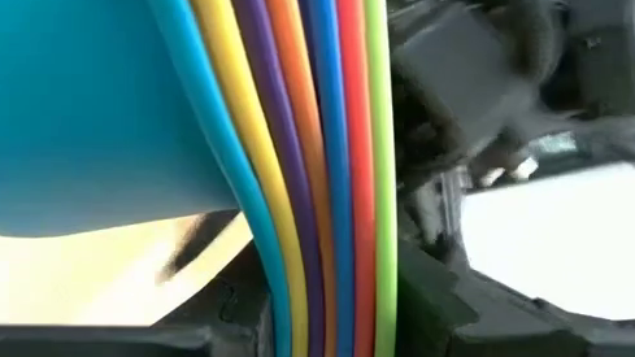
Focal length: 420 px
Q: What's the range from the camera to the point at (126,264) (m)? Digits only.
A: 0.251
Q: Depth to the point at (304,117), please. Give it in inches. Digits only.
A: 2.6
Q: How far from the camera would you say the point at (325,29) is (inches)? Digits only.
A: 2.4
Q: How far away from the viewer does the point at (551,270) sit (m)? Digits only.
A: 2.641
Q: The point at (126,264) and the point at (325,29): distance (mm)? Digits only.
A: 236
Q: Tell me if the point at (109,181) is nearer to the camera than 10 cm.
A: yes
